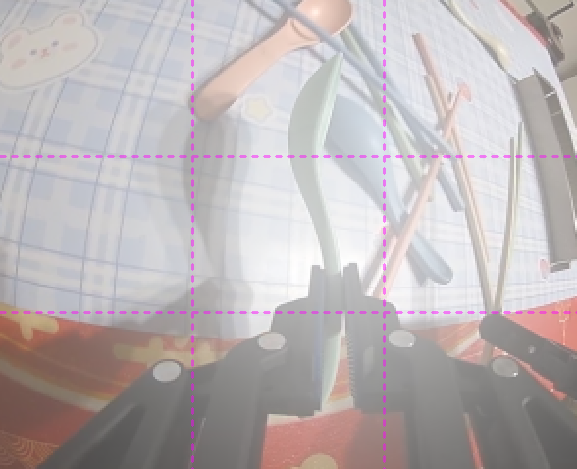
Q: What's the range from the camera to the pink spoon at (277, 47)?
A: roughly 6.7 in
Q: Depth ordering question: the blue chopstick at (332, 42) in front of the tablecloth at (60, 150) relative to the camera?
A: no
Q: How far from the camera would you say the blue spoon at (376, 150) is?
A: roughly 7.6 in
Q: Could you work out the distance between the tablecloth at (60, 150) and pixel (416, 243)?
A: roughly 8.4 in
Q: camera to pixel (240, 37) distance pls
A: roughly 7.2 in
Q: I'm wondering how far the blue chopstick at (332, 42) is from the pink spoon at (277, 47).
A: roughly 1.8 in
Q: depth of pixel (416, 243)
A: roughly 8.2 in
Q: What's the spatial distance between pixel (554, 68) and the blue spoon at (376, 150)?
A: roughly 29.7 in
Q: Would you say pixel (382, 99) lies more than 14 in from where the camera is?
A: no
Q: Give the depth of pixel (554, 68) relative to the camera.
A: roughly 21.2 in
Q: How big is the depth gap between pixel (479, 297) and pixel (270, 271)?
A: roughly 2.8 in
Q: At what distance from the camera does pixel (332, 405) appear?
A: roughly 6.8 in
